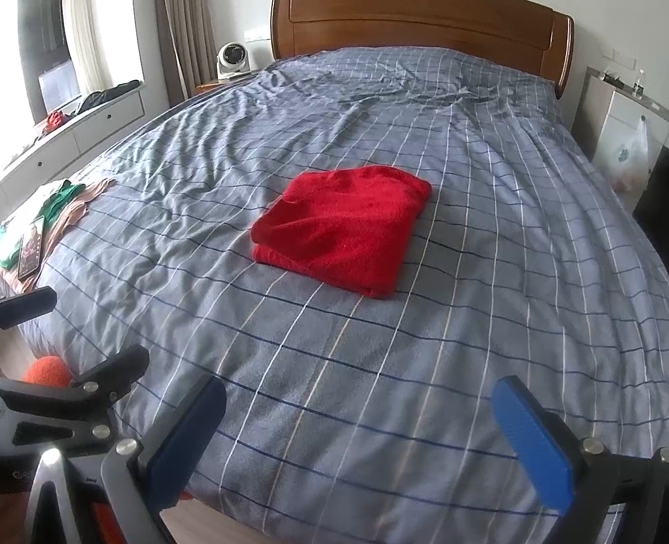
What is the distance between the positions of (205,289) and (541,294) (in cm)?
42.2

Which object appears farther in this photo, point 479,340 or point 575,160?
point 575,160

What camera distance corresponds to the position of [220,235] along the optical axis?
17.17 inches

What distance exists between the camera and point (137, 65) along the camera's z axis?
1.607 m

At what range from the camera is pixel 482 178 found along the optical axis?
53.8 cm

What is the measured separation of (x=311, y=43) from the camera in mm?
1591

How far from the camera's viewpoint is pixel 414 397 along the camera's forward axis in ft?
0.861

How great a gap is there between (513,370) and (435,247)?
195 mm

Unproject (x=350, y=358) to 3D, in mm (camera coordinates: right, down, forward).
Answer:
(15, 83, 294)

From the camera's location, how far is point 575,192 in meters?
0.496

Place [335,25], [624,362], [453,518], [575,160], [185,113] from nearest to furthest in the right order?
[453,518]
[624,362]
[575,160]
[185,113]
[335,25]

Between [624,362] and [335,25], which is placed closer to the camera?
[624,362]

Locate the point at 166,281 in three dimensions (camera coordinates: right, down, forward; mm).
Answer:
(-223, 11, 376)

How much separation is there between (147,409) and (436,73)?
148.2 cm

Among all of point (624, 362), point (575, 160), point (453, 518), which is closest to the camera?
point (453, 518)

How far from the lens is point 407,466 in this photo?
0.223 meters

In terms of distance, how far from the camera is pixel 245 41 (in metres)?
1.828

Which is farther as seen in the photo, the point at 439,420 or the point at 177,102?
the point at 177,102

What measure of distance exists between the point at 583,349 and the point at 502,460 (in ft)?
0.582

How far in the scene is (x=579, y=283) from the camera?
0.357 metres

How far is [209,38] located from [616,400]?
112.95 inches

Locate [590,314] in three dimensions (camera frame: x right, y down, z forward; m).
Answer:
(0.337, 0.053, 0.315)
